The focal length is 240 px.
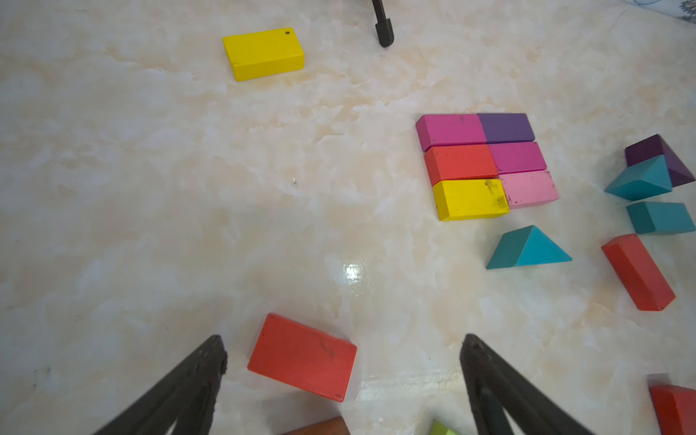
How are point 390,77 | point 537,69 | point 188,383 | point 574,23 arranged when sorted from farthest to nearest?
point 574,23
point 537,69
point 390,77
point 188,383

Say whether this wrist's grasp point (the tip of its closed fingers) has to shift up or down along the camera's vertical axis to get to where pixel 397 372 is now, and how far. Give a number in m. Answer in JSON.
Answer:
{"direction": "down", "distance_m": 0.053}

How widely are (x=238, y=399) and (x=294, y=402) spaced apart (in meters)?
0.03

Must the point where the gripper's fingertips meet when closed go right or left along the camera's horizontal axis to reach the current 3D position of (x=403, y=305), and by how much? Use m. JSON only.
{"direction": "right", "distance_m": 0.044}

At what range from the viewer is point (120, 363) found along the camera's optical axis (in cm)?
13.8

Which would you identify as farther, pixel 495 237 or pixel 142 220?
pixel 495 237

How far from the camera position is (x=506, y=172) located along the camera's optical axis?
0.722 feet

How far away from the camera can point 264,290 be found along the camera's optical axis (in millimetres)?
164

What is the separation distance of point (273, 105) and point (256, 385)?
7.56 inches

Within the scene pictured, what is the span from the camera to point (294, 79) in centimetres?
21.8

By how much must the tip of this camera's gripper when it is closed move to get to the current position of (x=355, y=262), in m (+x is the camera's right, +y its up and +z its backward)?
(0.008, 0.015, -0.088)

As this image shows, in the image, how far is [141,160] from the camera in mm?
171

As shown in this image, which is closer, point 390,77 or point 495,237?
point 495,237

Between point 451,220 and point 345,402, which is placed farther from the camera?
point 451,220

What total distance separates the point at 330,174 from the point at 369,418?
0.16m

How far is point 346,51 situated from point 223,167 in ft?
0.53

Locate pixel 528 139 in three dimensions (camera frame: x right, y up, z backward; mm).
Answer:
(180, 67, -239)

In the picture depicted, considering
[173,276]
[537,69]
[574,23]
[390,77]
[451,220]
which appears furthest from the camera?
[574,23]

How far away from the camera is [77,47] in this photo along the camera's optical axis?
7.25 inches

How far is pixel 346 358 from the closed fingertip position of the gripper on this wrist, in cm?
6.5

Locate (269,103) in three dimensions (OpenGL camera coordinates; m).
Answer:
(-0.063, 0.086, -0.206)

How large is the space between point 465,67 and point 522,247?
0.639 feet

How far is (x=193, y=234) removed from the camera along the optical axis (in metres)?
0.17

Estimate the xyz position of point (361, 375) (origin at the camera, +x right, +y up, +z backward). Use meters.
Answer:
(0.011, -0.102, -0.163)

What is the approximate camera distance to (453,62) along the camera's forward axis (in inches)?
10.59

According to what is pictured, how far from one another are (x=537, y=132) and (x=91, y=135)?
0.40 metres

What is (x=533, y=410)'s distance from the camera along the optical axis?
0.06 meters
